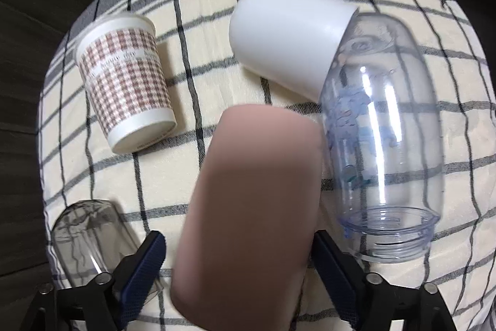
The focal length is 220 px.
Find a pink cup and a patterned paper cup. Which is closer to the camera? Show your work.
Pink cup: at (252, 215), depth ~ 8.5 cm
Patterned paper cup: at (126, 86), depth ~ 12.1 cm
Depths: 8.5 < 12.1
Closer: pink cup
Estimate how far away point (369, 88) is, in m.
0.08
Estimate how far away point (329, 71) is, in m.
0.09
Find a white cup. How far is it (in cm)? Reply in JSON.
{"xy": [288, 36], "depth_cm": 9.1}
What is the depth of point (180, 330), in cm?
16.4
